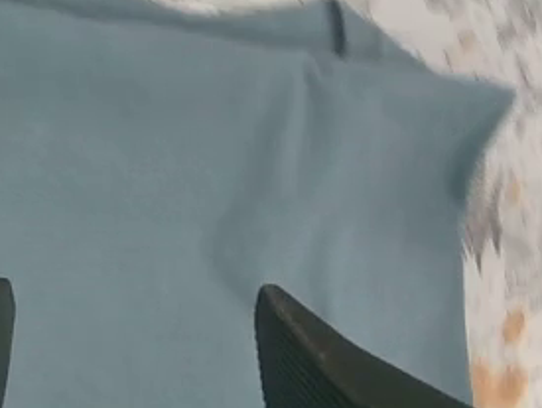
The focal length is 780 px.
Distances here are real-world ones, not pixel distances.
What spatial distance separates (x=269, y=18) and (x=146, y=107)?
0.275 feet

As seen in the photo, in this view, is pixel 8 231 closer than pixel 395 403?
No

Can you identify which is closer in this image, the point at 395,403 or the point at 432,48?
the point at 395,403

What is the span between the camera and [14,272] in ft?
0.807

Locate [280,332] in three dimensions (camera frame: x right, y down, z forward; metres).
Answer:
(0.001, 0.021, 0.126)

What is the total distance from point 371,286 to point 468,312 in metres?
0.128

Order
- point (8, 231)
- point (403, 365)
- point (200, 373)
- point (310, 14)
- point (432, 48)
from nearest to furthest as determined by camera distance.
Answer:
1. point (8, 231)
2. point (200, 373)
3. point (310, 14)
4. point (403, 365)
5. point (432, 48)

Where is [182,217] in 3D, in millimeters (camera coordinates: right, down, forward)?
(-33, 5, 287)

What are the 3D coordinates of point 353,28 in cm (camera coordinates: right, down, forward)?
(3.6, -7.9, 35.8)

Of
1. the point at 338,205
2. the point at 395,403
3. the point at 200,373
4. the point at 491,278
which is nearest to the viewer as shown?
the point at 395,403

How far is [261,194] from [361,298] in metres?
0.072

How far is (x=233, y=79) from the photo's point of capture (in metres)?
0.294

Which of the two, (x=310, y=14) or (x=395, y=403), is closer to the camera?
(x=395, y=403)

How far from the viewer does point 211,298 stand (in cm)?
30.0

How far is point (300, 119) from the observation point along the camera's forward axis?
1.014ft

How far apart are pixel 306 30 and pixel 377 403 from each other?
0.902ft

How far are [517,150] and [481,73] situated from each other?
58 mm

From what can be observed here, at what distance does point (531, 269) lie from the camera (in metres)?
0.494

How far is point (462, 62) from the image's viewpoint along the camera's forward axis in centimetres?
42.7

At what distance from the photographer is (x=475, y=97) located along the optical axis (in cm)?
37.0

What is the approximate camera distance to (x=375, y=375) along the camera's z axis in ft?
0.328

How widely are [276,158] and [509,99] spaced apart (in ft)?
0.473

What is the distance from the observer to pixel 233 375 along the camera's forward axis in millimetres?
309
